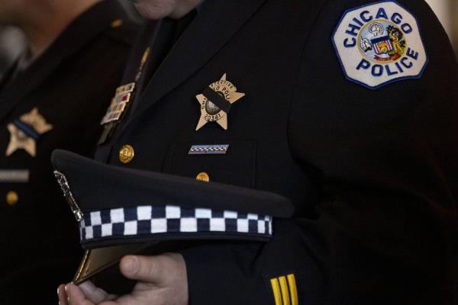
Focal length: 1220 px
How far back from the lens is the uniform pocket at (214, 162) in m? 1.5
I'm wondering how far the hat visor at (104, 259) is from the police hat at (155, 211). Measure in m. 0.1
